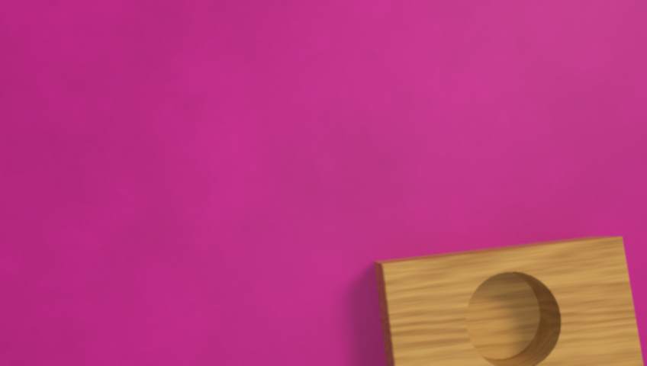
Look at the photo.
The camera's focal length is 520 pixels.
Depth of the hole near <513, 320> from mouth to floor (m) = 0.019
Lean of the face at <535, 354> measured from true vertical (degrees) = 0
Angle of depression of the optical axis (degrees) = 84
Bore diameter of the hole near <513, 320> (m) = 0.039
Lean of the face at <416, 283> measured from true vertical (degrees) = 90
